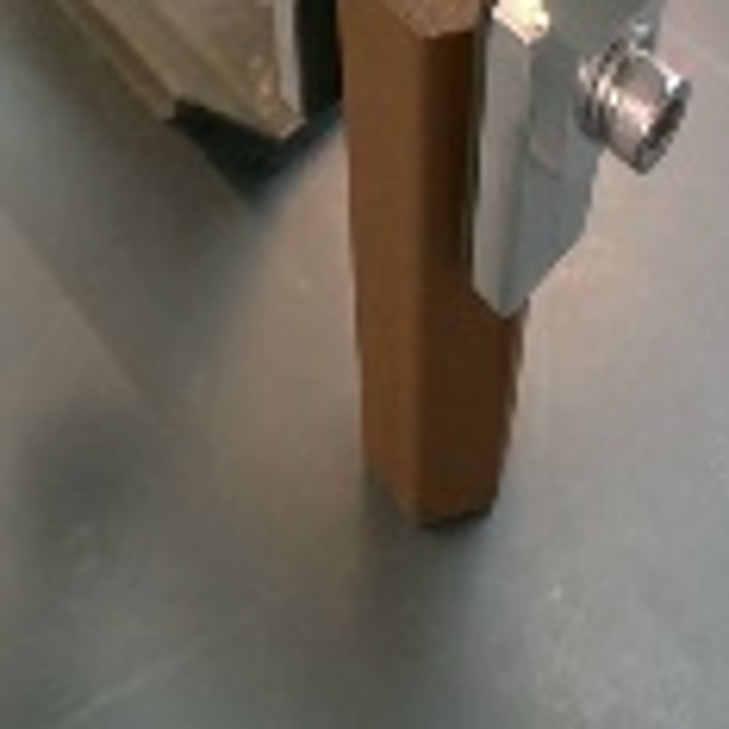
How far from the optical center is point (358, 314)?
181 millimetres

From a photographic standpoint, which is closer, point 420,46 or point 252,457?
point 420,46

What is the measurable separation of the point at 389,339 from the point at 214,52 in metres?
0.11

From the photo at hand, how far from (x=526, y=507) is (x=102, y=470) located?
0.09 metres

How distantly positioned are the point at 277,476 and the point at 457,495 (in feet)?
0.13

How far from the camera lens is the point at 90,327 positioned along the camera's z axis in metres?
0.23

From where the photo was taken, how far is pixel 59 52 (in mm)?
264

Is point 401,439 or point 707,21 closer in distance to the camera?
point 401,439

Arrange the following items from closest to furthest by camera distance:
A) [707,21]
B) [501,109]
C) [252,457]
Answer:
[501,109]
[252,457]
[707,21]

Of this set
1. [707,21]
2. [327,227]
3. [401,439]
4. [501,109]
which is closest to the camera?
[501,109]

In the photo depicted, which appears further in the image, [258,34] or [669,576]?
[258,34]

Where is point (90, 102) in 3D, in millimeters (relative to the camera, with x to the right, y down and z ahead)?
(-72, -52, 256)

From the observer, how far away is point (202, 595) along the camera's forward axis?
200mm

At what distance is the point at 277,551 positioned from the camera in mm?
203

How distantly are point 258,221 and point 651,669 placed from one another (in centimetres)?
11.9

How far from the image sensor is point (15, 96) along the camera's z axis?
0.26 metres

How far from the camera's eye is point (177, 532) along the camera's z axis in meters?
0.20

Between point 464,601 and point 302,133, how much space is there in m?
0.10

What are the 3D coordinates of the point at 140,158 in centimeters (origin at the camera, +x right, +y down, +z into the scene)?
(-5.7, -3.9, 24.8)

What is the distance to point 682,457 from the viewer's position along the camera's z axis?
209mm

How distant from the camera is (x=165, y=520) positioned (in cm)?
20.7

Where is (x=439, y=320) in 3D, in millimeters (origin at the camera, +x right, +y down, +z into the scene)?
(13, -6, 165)

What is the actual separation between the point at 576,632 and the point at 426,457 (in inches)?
1.59
